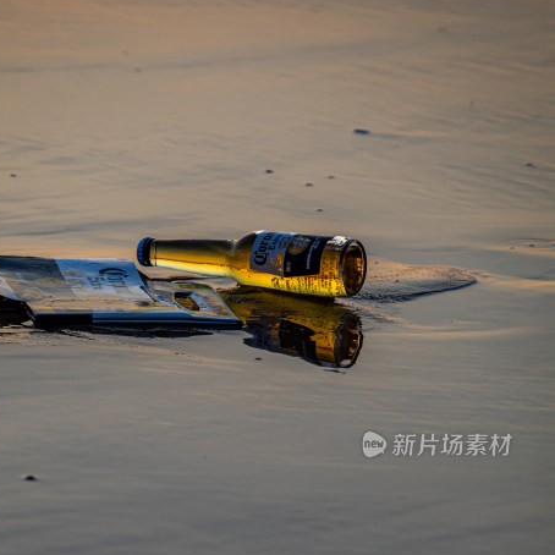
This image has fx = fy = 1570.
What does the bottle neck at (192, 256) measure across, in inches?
1.2
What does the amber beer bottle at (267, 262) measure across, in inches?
2.0
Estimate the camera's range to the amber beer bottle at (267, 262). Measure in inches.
59.1
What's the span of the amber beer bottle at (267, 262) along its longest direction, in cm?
21.9
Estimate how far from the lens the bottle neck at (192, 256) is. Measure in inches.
60.9
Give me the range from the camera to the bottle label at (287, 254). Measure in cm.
148.6
